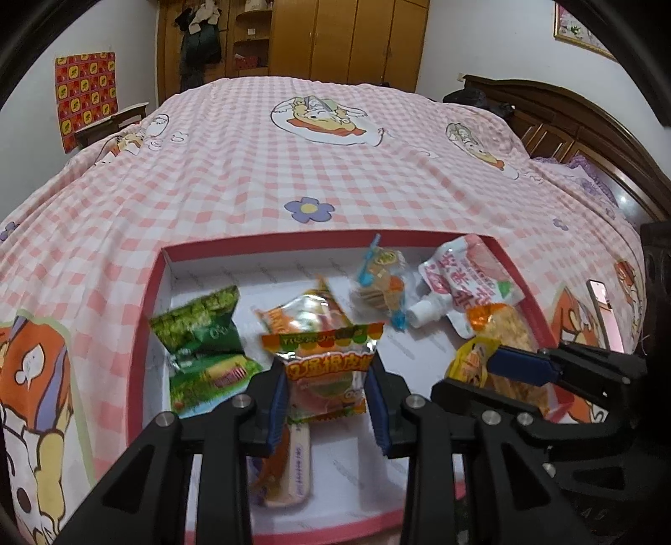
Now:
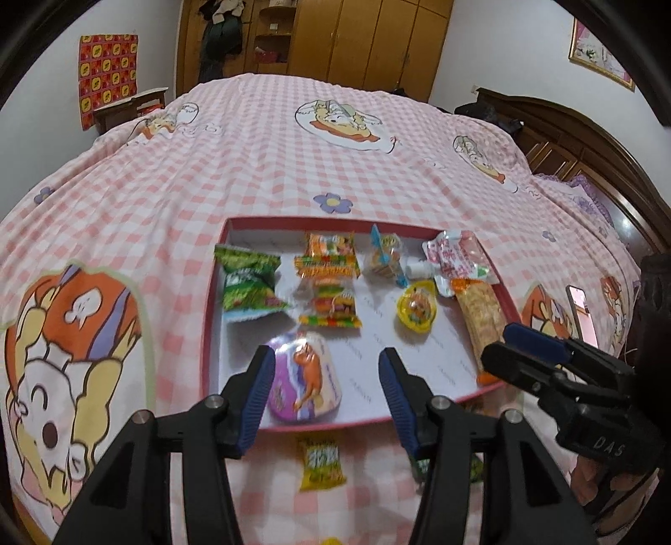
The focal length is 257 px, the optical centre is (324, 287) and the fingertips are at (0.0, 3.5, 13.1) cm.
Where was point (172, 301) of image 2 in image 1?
[108, 361]
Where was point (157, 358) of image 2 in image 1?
[93, 438]
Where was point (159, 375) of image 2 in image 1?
[97, 459]
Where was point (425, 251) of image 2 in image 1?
[424, 277]
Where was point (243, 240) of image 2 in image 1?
[191, 274]
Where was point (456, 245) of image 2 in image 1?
[463, 259]
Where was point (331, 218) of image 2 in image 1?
[304, 232]
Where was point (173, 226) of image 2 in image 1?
[113, 261]
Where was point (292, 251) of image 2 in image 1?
[254, 282]
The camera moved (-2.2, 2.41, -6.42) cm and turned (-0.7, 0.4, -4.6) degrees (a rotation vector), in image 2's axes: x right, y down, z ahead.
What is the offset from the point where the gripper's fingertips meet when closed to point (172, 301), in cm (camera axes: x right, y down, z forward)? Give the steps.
Match in image 1: (108, 361)
Lens distortion: too large to triangulate
Estimated depth ≈ 18.0 cm
Right of the camera ≈ -12.2 cm
Down from the camera ≈ 1.1 cm
From the fingertips = (right, down, depth) - fingertips = (-12.2, 1.1, 18.0) - (0.0, 3.5, 13.1) = (-12.2, -2.4, 4.9) cm
Between the fingers? no
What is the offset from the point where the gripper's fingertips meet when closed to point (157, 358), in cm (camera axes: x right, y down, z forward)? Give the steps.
Match in image 1: (93, 438)
Lens distortion: too large to triangulate
Estimated depth ≈ 14.2 cm
Right of the camera ≈ -11.3 cm
Down from the camera ≈ 4.8 cm
From the fingertips = (right, down, depth) - fingertips = (-11.3, 4.8, 14.2) - (0.0, 3.5, 13.1) = (-11.3, 1.3, 1.1) cm
Between the fingers? no
